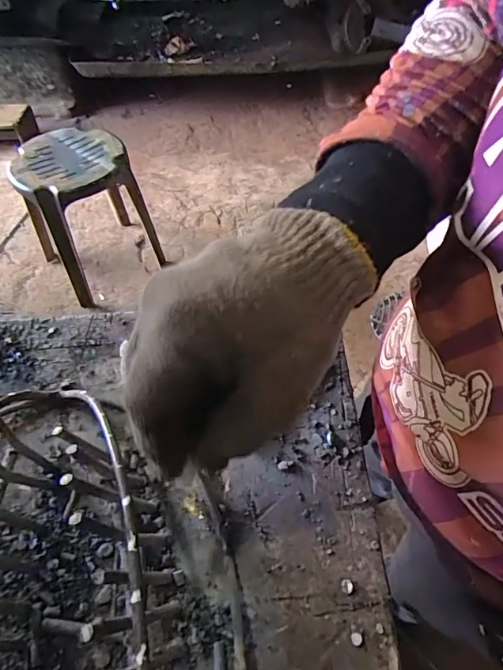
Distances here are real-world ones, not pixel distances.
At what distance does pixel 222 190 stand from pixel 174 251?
1.187 feet

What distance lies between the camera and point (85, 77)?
1.976 metres

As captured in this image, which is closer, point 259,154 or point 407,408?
point 407,408

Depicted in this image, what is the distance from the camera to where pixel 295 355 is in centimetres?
19.6

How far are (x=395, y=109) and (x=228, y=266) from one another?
13.7cm

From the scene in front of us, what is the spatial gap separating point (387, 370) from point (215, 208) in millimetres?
1582

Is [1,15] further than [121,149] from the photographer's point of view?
Yes

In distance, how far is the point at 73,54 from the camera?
1909mm

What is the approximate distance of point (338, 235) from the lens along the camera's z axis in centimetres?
20.4

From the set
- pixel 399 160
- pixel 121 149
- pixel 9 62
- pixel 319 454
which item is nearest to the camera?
pixel 399 160

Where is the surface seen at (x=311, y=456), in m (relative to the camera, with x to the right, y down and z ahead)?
(0.038, 0.077, 0.291)

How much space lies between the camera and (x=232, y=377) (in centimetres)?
19.2

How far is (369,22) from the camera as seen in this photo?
1890 millimetres

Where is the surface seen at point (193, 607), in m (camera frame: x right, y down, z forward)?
(-0.031, 0.146, 0.253)

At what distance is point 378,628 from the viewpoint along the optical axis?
0.786 feet

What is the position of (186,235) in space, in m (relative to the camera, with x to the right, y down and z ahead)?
(-0.247, -0.379, 1.715)

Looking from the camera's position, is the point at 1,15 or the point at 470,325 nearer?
the point at 470,325

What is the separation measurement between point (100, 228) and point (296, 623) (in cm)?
169.8

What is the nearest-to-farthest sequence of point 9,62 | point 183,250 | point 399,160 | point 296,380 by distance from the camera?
point 296,380 → point 399,160 → point 183,250 → point 9,62

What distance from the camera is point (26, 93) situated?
80.45 inches

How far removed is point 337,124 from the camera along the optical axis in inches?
87.36

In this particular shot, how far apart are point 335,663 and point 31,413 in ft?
0.795

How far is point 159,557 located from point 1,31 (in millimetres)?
2288
